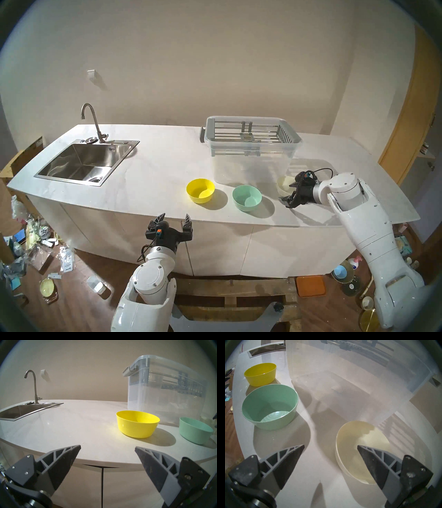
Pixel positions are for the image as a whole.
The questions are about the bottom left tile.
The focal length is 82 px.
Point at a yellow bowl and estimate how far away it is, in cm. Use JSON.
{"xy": [137, 426], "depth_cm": 17.9}
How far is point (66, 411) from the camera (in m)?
0.432
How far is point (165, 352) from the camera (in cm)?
86.5
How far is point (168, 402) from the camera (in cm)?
28.7
